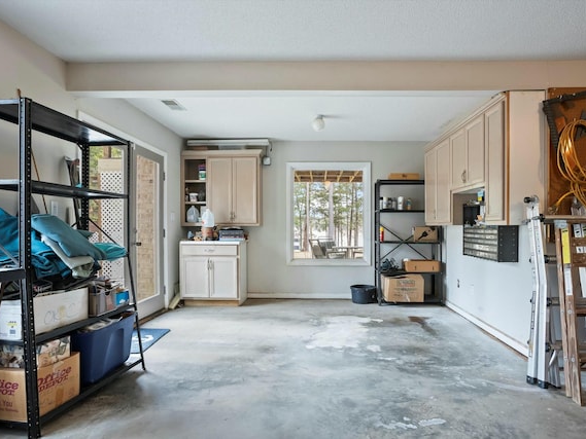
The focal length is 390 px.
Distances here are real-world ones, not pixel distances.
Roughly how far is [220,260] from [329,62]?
127 inches

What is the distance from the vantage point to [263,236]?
616cm

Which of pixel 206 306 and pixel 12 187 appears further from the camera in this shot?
pixel 206 306

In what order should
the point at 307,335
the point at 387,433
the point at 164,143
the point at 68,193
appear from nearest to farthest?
1. the point at 387,433
2. the point at 68,193
3. the point at 307,335
4. the point at 164,143

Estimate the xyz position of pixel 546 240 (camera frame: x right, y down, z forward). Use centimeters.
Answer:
(201, 16, 316)

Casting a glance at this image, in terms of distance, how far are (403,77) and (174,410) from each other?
9.65ft

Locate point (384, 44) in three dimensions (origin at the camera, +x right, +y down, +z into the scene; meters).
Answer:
(0.67, -1.28, 2.87)

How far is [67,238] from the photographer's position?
2246mm

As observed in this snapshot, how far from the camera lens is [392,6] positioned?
7.72 ft

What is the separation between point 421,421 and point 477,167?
2.44 meters

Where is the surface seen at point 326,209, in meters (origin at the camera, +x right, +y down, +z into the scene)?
(0.56, -0.17, 6.49)

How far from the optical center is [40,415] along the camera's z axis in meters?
2.12

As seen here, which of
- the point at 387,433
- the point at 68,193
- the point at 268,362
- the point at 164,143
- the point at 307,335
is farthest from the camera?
the point at 164,143

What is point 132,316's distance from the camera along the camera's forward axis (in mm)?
2961

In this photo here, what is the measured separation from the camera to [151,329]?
424 cm

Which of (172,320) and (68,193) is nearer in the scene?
(68,193)

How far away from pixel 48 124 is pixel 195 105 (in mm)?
1799

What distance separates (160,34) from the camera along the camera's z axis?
8.86 ft

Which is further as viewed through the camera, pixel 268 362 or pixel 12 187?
pixel 268 362

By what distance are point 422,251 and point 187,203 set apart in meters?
3.68

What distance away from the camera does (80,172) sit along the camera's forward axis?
3.27 meters

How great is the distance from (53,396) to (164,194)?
131 inches

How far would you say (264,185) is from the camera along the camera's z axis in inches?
242
